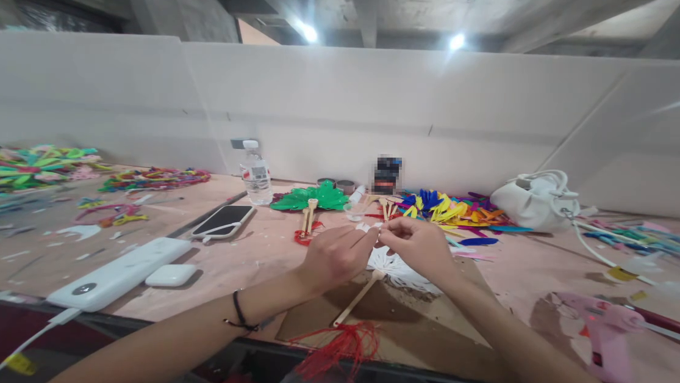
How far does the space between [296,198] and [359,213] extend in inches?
7.82

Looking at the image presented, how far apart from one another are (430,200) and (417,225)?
388mm

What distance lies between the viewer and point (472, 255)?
15.46 inches

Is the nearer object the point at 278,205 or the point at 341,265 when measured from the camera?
the point at 341,265

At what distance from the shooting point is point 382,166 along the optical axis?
64.1cm

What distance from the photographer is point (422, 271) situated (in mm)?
223

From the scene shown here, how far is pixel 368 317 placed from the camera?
0.849 ft

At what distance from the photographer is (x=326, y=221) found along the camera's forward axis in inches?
19.74

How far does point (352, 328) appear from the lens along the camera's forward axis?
0.802 ft

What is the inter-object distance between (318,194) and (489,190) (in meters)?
0.622

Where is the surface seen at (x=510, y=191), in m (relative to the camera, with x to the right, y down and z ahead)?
(0.502, 0.001, 0.544)

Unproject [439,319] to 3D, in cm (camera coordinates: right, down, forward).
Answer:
(14.1, 24.2, 25.8)

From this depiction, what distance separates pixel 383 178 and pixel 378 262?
38.6 centimetres

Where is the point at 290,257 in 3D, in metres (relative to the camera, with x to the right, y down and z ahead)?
(-0.094, 0.168, 0.372)

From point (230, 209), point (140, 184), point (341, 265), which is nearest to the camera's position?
point (341, 265)

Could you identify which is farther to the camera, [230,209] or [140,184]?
[140,184]

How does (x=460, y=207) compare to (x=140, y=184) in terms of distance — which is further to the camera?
(x=140, y=184)

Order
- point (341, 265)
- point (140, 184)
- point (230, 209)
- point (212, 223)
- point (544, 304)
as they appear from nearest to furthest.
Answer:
point (341, 265) → point (544, 304) → point (212, 223) → point (230, 209) → point (140, 184)

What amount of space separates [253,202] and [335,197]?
241 millimetres

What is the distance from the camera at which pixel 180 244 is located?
0.374 metres

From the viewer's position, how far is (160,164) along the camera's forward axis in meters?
0.844

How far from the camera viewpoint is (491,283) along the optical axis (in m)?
0.325

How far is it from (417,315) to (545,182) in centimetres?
59.2
